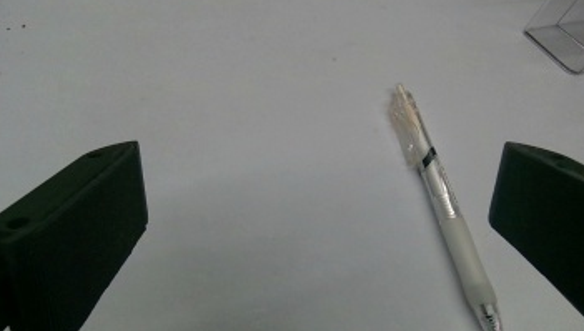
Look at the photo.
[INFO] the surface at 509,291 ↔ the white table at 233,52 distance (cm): 20.1
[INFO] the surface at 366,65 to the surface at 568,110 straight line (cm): 14.6
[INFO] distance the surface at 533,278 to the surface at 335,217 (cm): 9.9
